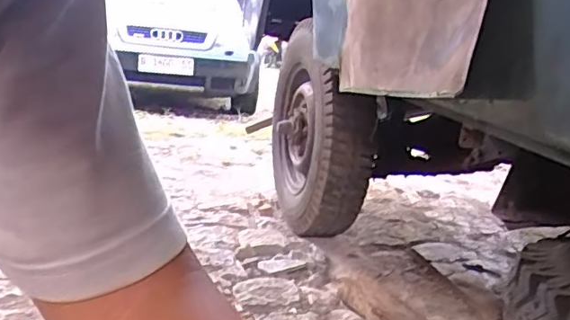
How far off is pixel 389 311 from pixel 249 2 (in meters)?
1.313

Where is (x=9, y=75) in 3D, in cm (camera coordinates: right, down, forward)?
(-10.1, -3.1, 21.4)

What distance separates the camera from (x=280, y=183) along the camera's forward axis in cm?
210.8

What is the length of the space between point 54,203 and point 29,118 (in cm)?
3.3

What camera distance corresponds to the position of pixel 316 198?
1.709 metres

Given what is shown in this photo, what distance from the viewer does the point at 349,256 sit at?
180.9cm

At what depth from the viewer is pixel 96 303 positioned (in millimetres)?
243

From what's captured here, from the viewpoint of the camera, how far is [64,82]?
0.224 metres

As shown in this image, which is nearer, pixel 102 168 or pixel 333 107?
pixel 102 168

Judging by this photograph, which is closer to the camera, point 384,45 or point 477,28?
point 477,28

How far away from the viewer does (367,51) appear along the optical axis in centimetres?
107.5

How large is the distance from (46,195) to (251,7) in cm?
206.9

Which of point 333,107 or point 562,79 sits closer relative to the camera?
point 562,79

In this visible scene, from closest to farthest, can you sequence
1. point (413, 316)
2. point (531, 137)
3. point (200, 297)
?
point (200, 297), point (531, 137), point (413, 316)

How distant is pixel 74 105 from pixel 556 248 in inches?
54.49

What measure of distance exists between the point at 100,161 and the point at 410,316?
122.3cm

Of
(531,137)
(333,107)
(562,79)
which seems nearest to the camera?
(562,79)

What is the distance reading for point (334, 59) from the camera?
1370 mm

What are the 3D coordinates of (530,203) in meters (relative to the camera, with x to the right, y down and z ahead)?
(0.350, 0.062, 0.849)

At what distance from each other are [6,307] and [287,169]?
1.030 metres

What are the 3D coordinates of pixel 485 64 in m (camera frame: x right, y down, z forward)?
(0.235, -0.112, 0.700)

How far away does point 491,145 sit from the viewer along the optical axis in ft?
4.646

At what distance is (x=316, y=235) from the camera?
77.97 inches
